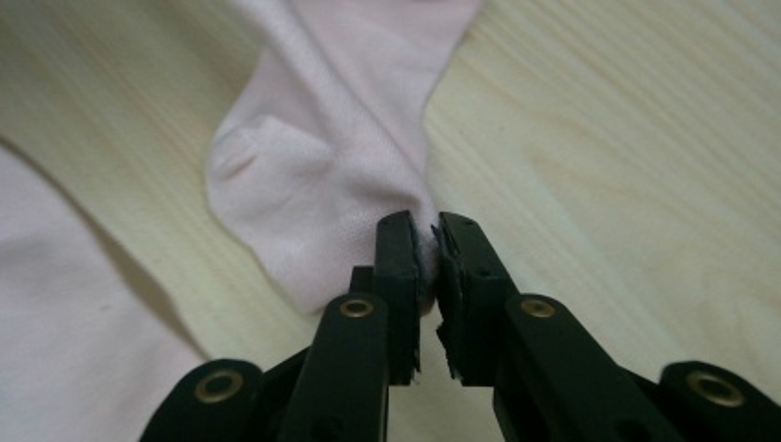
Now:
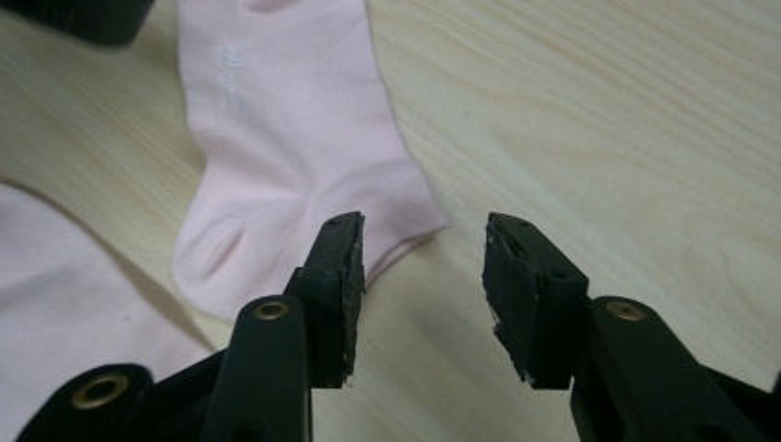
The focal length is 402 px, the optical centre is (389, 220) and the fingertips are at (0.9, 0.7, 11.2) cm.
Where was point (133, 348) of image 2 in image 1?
[110, 343]
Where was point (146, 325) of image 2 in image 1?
[127, 317]
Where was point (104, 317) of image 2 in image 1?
[78, 303]
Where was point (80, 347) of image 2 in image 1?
[46, 334]
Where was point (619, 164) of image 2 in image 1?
[649, 206]
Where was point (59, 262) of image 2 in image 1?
[30, 230]
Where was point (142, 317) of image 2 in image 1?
[124, 308]
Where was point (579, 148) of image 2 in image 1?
[611, 182]
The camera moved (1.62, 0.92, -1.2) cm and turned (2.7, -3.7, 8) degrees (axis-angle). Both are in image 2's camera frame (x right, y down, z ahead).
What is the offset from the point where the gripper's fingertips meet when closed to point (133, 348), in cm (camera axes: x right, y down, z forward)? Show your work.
Same point in image 1: (110, 343)
Lens distortion: small
Corrected for the turn = (110, 343) rotated by (-2.7, 3.7, -8) degrees = (163, 394)
Disparity in y = 394 − 348 = 46 px
Pixels from centre = 394 − 220 = 174 px
Depth = (focal length × move down − pixels from centre × move ahead) ÷ disparity = (402 × 0.92 − 174 × (-1.2)) ÷ 46 = (369.84 − (-208.8)) ÷ 46 = 578.64 ÷ 46 = 12.6 cm
Right of the camera = (x − centre x) × depth ÷ focal length = (133 − 389) × 12.6 ÷ 402 = -8.0 cm
Down from the camera = (y − centre y) × depth ÷ focal length = (348 − 220) × 12.6 ÷ 402 = 4.0 cm
From the fingertips = (right, down, depth) − fingertips = (-8.0, 4.0, 12.6) − (0.9, 0.7, 11.2) = (-8.9, 3.3, 1.4) cm
Between the fingers? no
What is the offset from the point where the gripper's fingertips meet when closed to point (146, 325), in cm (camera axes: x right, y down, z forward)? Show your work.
Same point in image 1: (127, 317)
Lens distortion: small
Corrected for the turn = (127, 317) rotated by (-2.7, 3.7, -8) degrees = (176, 366)
Disparity in y = 366 − 325 = 41 px
Pixels from centre = 366 − 220 = 146 px
Depth = (focal length × move down − pixels from centre × move ahead) ÷ disparity = (402 × 0.92 − 146 × (-1.2)) ÷ 41 = (369.84 − (-175.2)) ÷ 41 = 545.04 ÷ 41 = 13.3 cm
Right of the camera = (x − centre x) × depth ÷ focal length = (146 − 389) × 13.3 ÷ 402 = -8.0 cm
Down from the camera = (y − centre y) × depth ÷ focal length = (325 − 220) × 13.3 ÷ 402 = 3.5 cm
From the fingertips = (right, down, depth) − fingertips = (-8.0, 3.5, 13.3) − (0.9, 0.7, 11.2) = (-8.9, 2.8, 2.1) cm
Between the fingers? no
